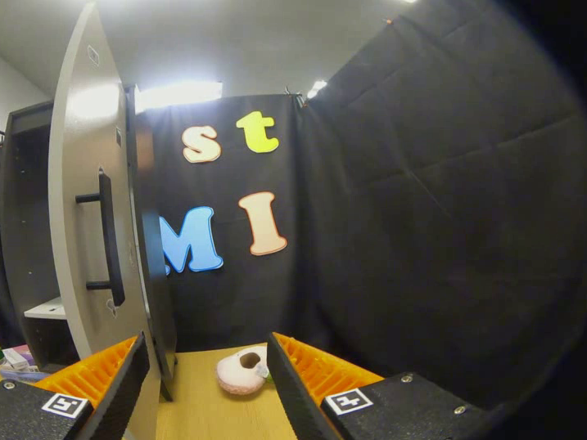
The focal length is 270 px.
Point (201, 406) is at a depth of 51.9 centimetres.
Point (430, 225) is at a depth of 71.9 centimetres.
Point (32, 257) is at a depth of 40.9 centimetres.
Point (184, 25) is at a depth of 149.6 centimetres.
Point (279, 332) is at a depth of 106.7 centimetres.
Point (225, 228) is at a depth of 106.7 centimetres.
